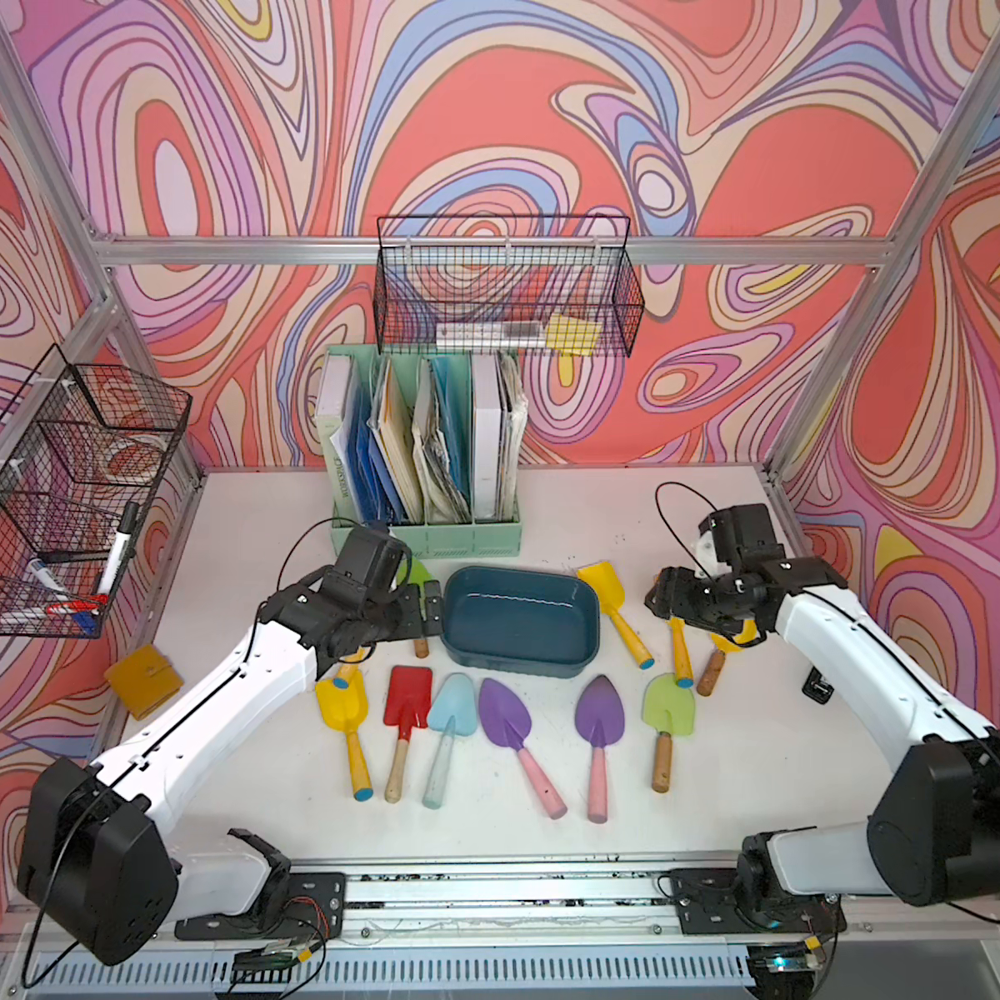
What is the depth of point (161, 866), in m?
0.424
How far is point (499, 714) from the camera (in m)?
0.905
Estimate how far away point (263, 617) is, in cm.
55.4
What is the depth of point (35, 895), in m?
0.430
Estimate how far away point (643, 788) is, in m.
0.853
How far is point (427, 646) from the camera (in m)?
0.961
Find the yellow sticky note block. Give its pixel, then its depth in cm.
(146, 679), 94.0 cm
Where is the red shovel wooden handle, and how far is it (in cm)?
(407, 689), 92.8 cm
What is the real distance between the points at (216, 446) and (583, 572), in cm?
75.7
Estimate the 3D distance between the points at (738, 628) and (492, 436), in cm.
46.1
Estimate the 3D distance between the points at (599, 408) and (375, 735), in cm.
71.8
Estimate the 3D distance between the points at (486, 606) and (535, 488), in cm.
32.9
